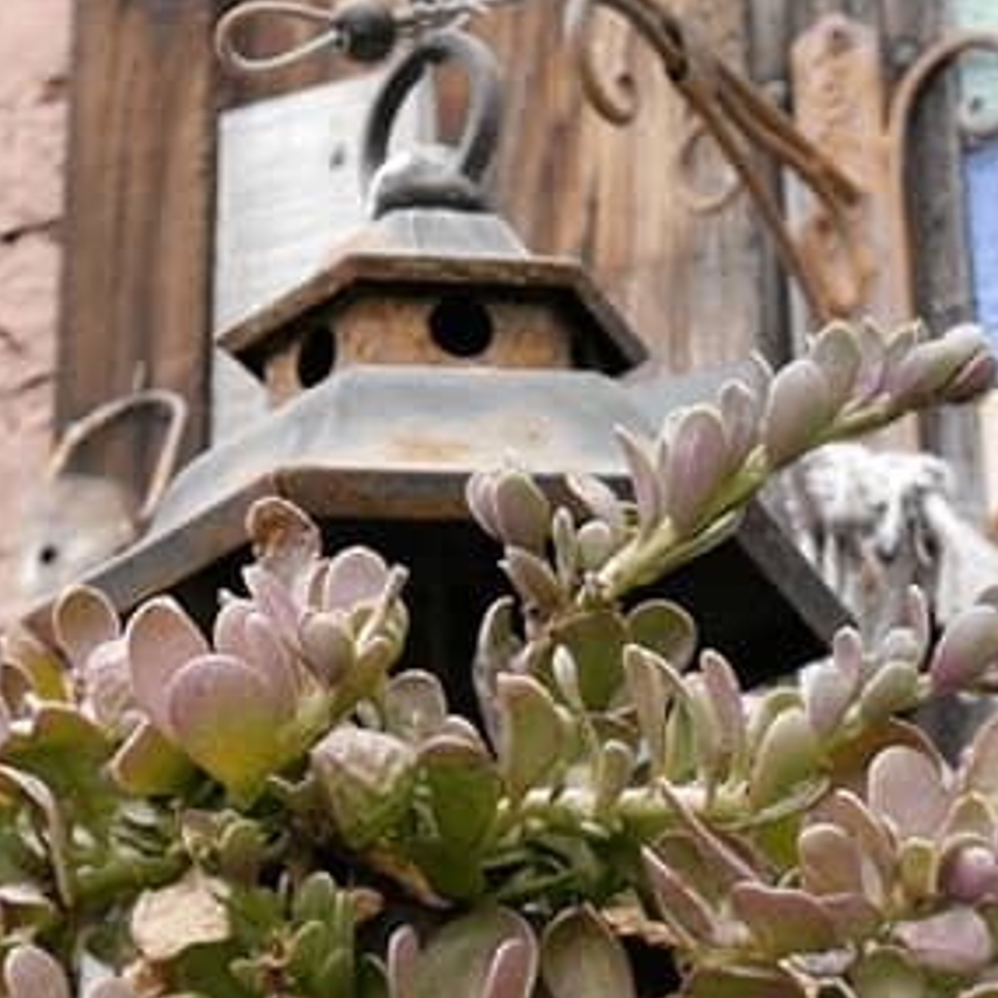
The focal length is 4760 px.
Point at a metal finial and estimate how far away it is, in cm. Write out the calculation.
Position in the image: (435, 159)
Endpoints: (397, 208), (474, 36)
Size in the image = √((474 − 397)² + (208 − 36)²) = 188 px
Physical size ≈ 5.3 cm
Depth = focal length × physical size / size in the image = 4760 × 5.3 / 188 = 134.2 cm
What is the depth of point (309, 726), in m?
1.18
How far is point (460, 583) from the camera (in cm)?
130.0
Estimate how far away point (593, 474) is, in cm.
126.4
